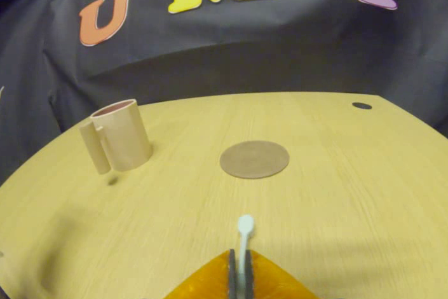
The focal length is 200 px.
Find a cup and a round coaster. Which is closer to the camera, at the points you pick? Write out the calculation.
Cup: at (114, 133), depth ≈ 22.9 cm
Round coaster: at (255, 158), depth ≈ 26.9 cm
Compare the depths: 22.9 < 26.9
Closer to the camera: cup
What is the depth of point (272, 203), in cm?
19.5
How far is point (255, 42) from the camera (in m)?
0.489
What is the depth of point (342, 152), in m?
0.266
